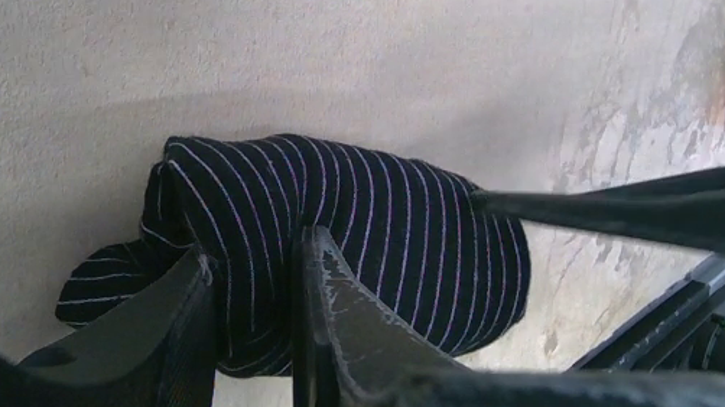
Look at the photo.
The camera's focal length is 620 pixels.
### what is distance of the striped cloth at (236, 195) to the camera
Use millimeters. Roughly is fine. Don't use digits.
One hundred thirty-eight millimetres

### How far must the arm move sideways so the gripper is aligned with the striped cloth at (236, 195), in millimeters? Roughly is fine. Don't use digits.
Left: seven millimetres

